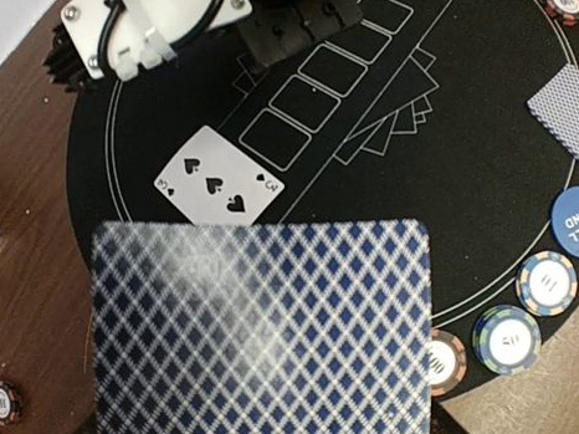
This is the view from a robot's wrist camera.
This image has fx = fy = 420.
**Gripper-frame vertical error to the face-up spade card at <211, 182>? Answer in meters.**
0.033 m down.

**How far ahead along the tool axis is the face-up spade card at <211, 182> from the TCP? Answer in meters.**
Roughly 0.212 m.

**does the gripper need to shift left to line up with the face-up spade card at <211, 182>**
yes

